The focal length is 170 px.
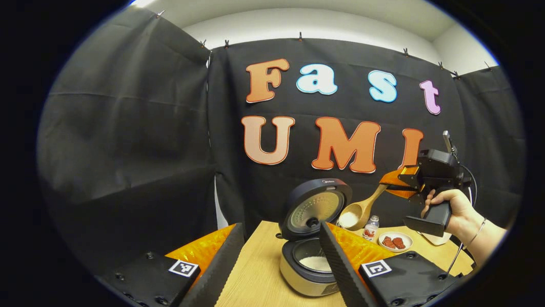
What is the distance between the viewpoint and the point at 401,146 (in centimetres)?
73.0

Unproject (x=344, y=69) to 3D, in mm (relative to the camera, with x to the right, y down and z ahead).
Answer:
(421, -574, 784)

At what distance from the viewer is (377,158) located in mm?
774

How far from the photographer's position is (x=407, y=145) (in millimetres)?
715

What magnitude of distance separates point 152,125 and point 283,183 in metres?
0.786

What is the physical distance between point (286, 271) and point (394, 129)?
3.074ft

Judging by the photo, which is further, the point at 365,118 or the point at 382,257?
the point at 365,118

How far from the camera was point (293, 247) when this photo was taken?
0.438 m

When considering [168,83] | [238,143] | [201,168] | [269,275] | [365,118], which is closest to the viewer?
[269,275]

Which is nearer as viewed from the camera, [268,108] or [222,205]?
[268,108]

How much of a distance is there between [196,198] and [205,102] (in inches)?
27.48

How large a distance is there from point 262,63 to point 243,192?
3.220 feet

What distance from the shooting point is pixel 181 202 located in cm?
73.8

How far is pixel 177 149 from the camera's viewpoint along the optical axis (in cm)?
74.2

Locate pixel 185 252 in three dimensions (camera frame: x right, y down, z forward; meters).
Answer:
(-0.064, 0.079, 0.085)

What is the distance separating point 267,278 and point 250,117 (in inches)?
36.32

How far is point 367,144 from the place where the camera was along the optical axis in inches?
30.76

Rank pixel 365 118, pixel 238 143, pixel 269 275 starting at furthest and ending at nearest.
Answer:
pixel 238 143
pixel 365 118
pixel 269 275

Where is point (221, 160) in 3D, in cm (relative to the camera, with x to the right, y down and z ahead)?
(-33.5, 5.1, 104.4)

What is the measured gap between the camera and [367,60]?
0.737 m

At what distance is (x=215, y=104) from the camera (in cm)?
99.9

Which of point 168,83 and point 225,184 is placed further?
point 225,184

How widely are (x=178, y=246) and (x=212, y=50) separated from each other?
1.496 meters
